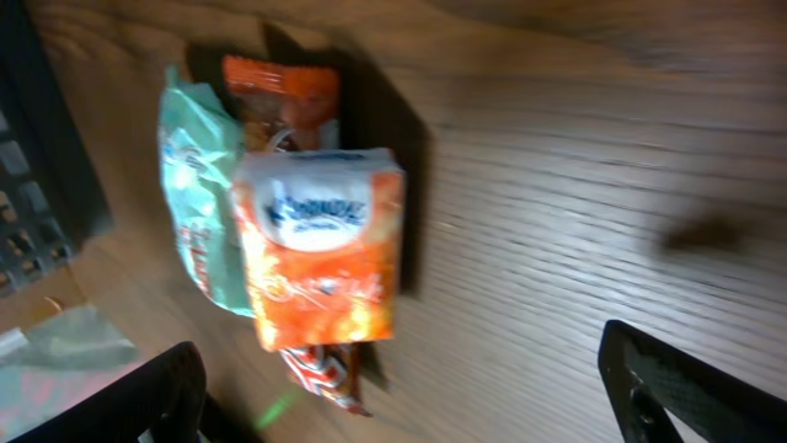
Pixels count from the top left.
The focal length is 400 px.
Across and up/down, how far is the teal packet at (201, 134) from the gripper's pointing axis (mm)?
73 mm to the left / 37 mm up
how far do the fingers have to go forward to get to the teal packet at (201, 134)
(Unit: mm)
81 mm
